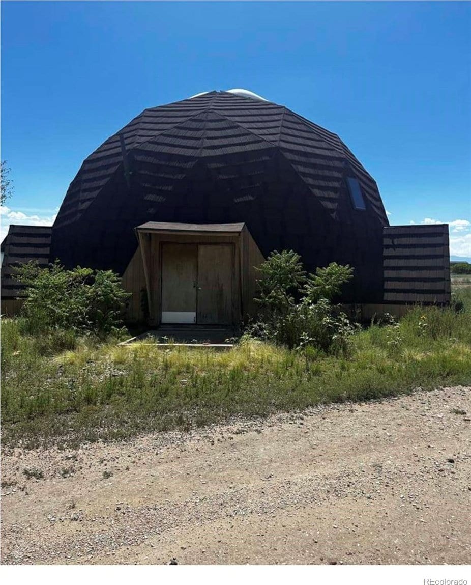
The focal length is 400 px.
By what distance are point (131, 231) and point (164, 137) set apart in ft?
12.8

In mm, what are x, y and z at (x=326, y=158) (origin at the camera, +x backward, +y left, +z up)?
(-14180, -3230, 4776)

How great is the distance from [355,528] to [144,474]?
1.62 meters

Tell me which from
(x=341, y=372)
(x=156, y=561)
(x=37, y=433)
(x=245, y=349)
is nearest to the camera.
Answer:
(x=156, y=561)

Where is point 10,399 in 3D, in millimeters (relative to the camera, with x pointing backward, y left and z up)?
(-4672, 2632, -1258)

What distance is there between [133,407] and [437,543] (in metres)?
3.25

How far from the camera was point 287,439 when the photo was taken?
3902 millimetres

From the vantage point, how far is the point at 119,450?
3.58m

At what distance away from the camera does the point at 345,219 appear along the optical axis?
522 inches

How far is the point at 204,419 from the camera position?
4262 millimetres

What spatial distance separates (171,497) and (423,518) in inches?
68.0

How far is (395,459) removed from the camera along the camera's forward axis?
3516mm

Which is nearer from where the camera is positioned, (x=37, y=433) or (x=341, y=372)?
(x=37, y=433)

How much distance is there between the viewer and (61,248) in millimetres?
13609

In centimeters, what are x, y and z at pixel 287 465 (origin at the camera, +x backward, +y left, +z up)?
(-338, -44, -146)

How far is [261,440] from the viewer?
12.7 ft

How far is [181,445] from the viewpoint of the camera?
146 inches

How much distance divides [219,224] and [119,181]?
171 inches

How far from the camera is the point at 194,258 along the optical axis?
1161 cm

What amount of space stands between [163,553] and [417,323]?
887 centimetres

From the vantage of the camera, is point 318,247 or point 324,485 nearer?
point 324,485

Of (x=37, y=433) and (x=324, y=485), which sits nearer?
(x=324, y=485)

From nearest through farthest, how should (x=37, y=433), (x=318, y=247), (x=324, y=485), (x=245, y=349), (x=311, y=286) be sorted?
(x=324, y=485), (x=37, y=433), (x=245, y=349), (x=311, y=286), (x=318, y=247)
